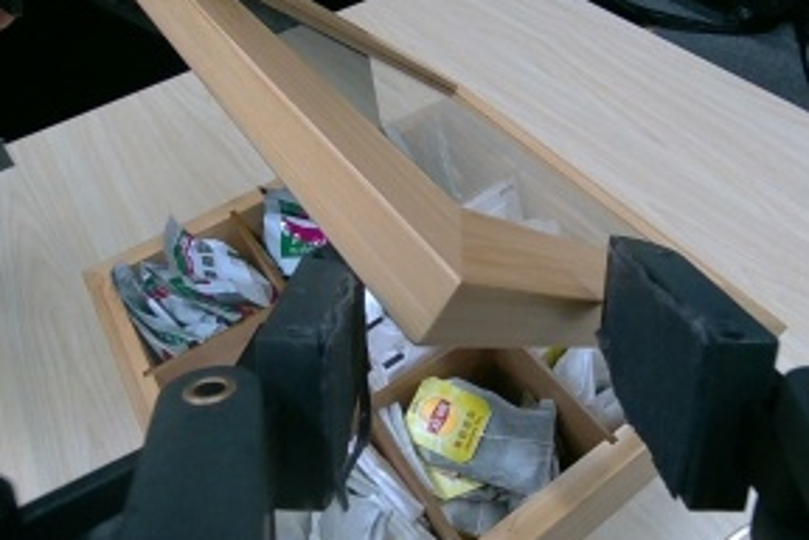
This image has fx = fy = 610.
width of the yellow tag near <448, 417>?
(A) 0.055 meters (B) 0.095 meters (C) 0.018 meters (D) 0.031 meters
(D) 0.031 meters
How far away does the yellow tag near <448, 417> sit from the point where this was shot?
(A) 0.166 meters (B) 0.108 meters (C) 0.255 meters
(C) 0.255 meters
